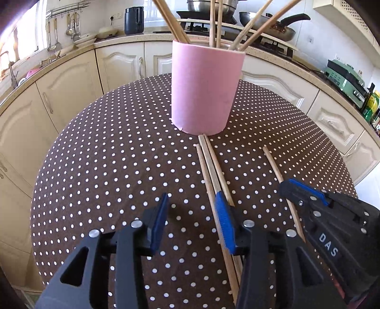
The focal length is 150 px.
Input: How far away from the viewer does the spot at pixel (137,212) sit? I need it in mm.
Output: The camera is 120 millimetres from the spot at pixel (137,212).
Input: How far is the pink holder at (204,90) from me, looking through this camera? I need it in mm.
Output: I'd say 138 millimetres.
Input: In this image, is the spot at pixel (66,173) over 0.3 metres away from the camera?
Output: No.
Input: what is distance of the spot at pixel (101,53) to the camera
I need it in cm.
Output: Depth: 58.5 centimetres.
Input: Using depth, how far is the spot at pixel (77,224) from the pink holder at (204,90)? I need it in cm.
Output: The distance is about 18.7 centimetres.
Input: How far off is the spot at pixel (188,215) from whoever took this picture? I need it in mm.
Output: I'd say 124 millimetres.
